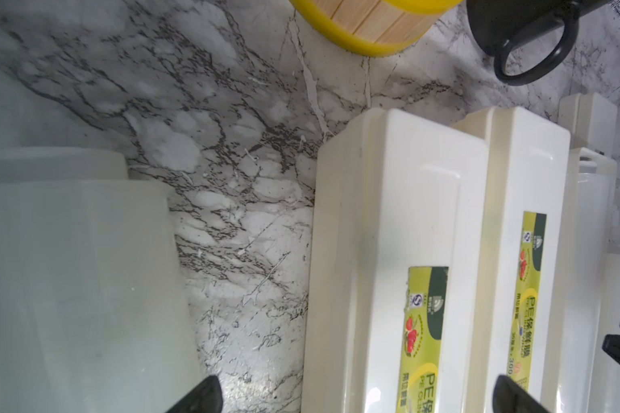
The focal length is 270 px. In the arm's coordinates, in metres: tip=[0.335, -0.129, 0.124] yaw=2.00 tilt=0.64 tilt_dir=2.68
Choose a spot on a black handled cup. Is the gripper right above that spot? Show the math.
Black handled cup: pixel (510, 15)
Going straight down, the gripper lands at: (272, 300)
Error right in the picture ≈ 0.197 m
Error up in the picture ≈ 0.217 m
Picture right, in the arm's axes = (cos(yaw), sin(yaw)) = (cos(2.00), sin(2.00)) = (-0.416, 0.909)
Picture up, in the arm's axes = (-sin(yaw), cos(yaw)) = (-0.909, -0.416)
Move = error right × picture right + error up × picture up = 0.197 × (-0.416, 0.909) + 0.217 × (-0.909, -0.416) = (-0.279, 0.089) m
Target = tip + move = (0.335, -0.129) + (-0.279, 0.089) = (0.056, -0.040) m
Distance to move = √((-0.279)² + 0.089²) = 0.293 m
Lined up (within 0.02 m)? 0.293 ≥ 0.02, so no
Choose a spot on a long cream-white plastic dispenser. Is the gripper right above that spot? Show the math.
Long cream-white plastic dispenser: pixel (403, 170)
Going straight down, the gripper lands at: (272, 300)
Error right in the picture ≈ 0.041 m
Error up in the picture ≈ 0.077 m
Picture right, in the arm's axes = (cos(yaw), sin(yaw)) = (cos(2.00), sin(2.00)) = (-0.416, 0.909)
Picture up, in the arm's axes = (-sin(yaw), cos(yaw)) = (-0.909, -0.416)
Move = error right × picture right + error up × picture up = 0.041 × (-0.416, 0.909) + 0.077 × (-0.909, -0.416) = (-0.087, 0.005) m
Target = tip + move = (0.335, -0.129) + (-0.087, 0.005) = (0.248, -0.124) m
Distance to move = √((-0.087)² + 0.005²) = 0.087 m
Lined up (within 0.02 m)? 0.087 ≥ 0.02, so no
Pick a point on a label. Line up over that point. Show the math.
Label: pixel (427, 282)
Going straight down, the gripper lands at: (272, 300)
Error right in the picture ≈ 0.058 m
Error up in the picture ≈ 0.024 m
Picture right, in the arm's axes = (cos(yaw), sin(yaw)) = (cos(2.00), sin(2.00)) = (-0.416, 0.909)
Picture up, in the arm's axes = (-sin(yaw), cos(yaw)) = (-0.909, -0.416)
Move = error right × picture right + error up × picture up = 0.058 × (-0.416, 0.909) + 0.024 × (-0.909, -0.416) = (-0.046, 0.043) m
Target = tip + move = (0.335, -0.129) + (-0.046, 0.043) = (0.289, -0.086) m
Distance to move = √((-0.046)² + 0.043²) = 0.063 m
Already lined up (within 0.02 m)? 0.063 ≥ 0.02, so no
